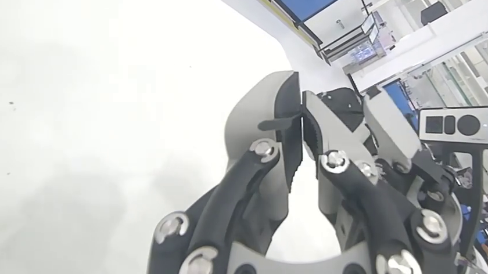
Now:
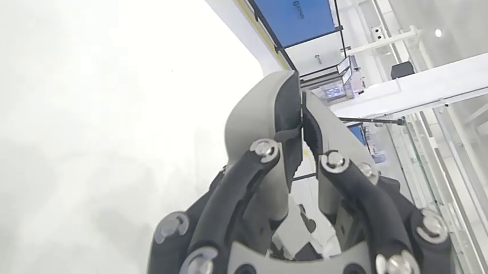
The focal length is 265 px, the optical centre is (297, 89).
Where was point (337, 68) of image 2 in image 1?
[361, 29]
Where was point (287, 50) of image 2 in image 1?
[306, 23]
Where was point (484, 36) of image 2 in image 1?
out of view
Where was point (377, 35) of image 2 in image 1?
out of view
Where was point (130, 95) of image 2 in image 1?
[150, 100]
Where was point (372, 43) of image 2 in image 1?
out of view
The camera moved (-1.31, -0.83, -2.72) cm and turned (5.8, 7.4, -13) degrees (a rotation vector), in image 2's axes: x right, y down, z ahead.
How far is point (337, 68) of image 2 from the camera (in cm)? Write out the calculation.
Same point in image 1: (361, 29)
Lens distortion: small
With the camera's turn undone = (361, 29) rotated by (-5.8, -7.4, 13) degrees = (334, 69)
Parallax in x = 334 - 337 = -3 px, too small to triangulate
Depth ≈ 405.3 cm
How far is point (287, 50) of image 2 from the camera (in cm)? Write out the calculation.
Same point in image 1: (306, 23)
Lens distortion: small
With the camera's turn undone = (306, 23) rotated by (-5.8, -7.4, 13) degrees = (284, 50)
Parallax in x = 284 - 287 = -3 px, too small to triangulate
Depth ≈ 373.7 cm
